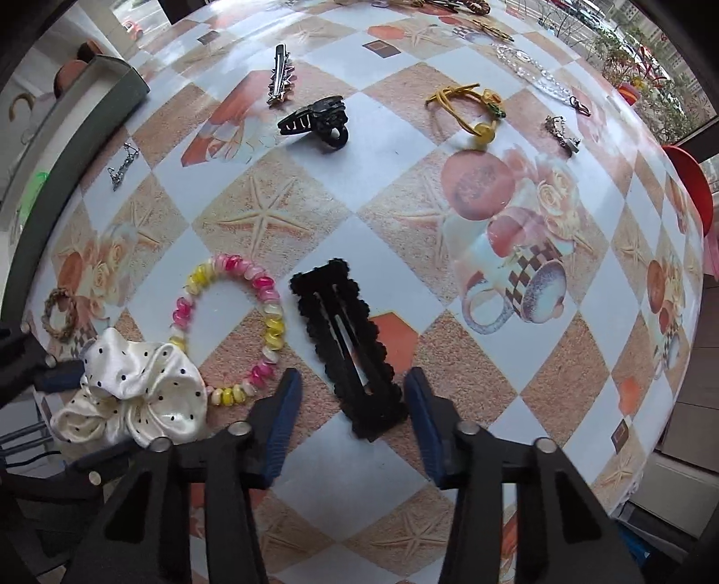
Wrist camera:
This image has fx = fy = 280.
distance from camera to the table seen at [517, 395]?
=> Looks like 12 cm.
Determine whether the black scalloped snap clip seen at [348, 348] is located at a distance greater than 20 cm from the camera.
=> no
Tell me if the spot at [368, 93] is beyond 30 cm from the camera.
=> no
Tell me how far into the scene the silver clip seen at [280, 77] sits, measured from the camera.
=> 13 cm, roughly.
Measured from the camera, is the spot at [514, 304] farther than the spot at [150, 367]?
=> yes
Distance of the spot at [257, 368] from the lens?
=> Close to 12 cm.
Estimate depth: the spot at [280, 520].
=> 12 cm from the camera.
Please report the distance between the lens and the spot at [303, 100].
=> Estimated at 14 cm.
